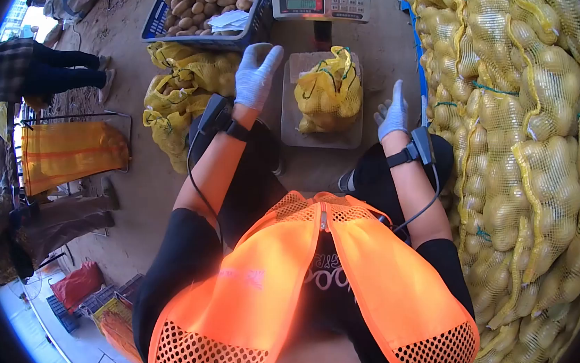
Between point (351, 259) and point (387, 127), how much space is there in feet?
0.90

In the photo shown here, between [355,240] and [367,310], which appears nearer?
[367,310]

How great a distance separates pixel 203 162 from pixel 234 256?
0.18 metres

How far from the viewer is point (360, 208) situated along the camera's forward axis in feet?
1.08

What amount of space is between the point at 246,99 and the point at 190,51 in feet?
1.93

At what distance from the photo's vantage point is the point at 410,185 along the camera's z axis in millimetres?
361

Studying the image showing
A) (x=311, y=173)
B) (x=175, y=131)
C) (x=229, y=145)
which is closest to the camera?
(x=229, y=145)

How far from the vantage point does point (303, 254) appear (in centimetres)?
24.3

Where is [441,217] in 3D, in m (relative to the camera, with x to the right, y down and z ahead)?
(0.294, 0.077, 0.339)

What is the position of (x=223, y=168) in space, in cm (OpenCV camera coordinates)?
(-11.7, -2.1, 36.2)

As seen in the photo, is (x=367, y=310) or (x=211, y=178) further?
(x=211, y=178)

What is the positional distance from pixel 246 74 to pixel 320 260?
1.030ft

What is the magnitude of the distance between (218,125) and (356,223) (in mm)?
268

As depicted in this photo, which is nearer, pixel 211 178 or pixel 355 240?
pixel 355 240

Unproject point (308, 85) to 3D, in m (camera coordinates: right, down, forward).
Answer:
(0.037, -0.197, 0.408)

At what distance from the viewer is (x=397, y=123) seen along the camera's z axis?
36.6 centimetres

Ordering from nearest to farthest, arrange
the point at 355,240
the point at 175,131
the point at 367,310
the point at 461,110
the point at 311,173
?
the point at 367,310 < the point at 355,240 < the point at 461,110 < the point at 175,131 < the point at 311,173

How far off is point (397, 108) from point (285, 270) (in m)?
0.35

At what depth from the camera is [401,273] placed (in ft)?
0.71

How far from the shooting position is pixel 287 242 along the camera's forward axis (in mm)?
262

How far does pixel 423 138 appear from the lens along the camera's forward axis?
12.75 inches

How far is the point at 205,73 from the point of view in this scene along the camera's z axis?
2.075 ft

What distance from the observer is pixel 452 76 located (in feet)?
1.26
